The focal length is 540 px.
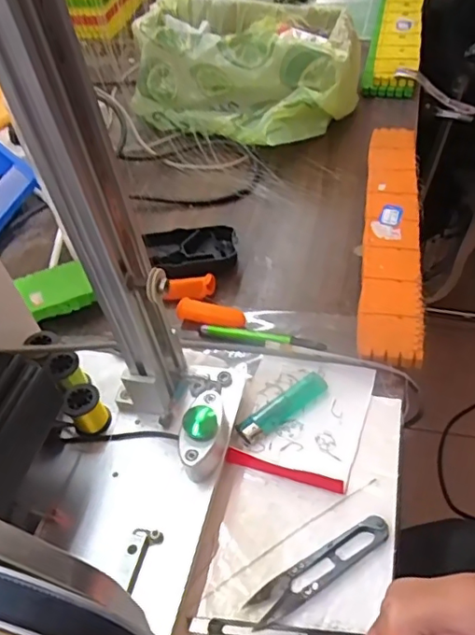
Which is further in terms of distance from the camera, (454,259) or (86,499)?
(454,259)

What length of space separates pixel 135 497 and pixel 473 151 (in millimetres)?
923

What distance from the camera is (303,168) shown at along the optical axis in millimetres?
638

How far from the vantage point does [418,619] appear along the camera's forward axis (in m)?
0.223

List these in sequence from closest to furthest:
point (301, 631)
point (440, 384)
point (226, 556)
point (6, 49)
point (6, 49), point (301, 631), point (226, 556), point (440, 384)

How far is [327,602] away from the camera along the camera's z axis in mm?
329

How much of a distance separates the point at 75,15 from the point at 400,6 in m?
0.522

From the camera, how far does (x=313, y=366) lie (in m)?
0.447

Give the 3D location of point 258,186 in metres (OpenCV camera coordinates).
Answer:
(0.025, -0.147, 0.618)

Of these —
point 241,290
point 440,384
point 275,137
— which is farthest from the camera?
point 440,384

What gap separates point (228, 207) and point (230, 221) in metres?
0.029

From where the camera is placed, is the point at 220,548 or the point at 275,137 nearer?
the point at 220,548

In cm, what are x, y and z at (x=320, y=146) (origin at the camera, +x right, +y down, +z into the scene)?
(10.1, -20.6, 65.9)

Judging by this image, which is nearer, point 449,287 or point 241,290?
point 241,290

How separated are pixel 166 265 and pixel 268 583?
295mm

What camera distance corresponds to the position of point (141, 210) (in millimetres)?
629

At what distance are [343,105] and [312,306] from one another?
12.23 inches

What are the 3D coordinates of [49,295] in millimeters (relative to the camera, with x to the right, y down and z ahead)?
(-168, -19, 503)

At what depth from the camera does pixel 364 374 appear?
434 millimetres

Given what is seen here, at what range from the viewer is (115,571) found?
0.330 metres

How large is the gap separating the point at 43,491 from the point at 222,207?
1.161 feet

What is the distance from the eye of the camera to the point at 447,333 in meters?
1.260

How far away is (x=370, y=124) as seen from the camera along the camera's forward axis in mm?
702
